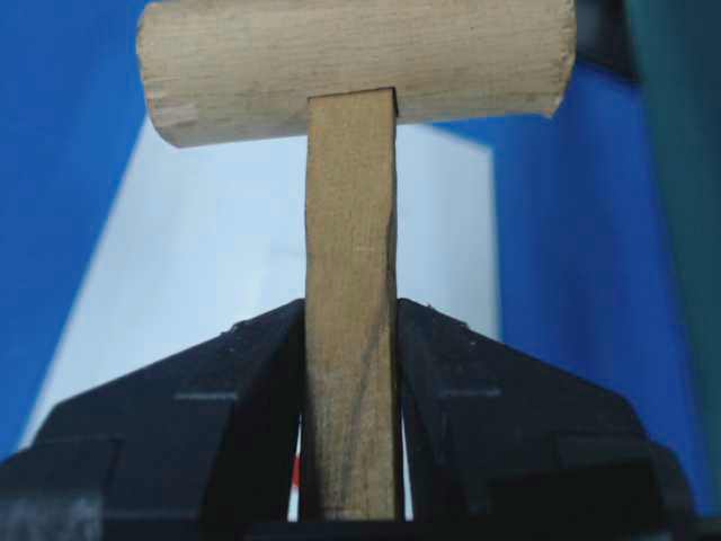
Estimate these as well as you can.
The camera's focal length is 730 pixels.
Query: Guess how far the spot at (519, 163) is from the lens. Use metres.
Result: Somewhere near 0.511 metres.
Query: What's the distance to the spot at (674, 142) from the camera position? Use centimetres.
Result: Somewhere near 52.9 centimetres.
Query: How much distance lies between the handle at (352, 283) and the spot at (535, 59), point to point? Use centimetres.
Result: Somewhere around 5.4 centimetres.
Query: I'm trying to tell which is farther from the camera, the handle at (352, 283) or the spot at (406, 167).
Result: The spot at (406, 167) is the farther one.
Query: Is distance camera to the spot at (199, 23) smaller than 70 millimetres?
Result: no
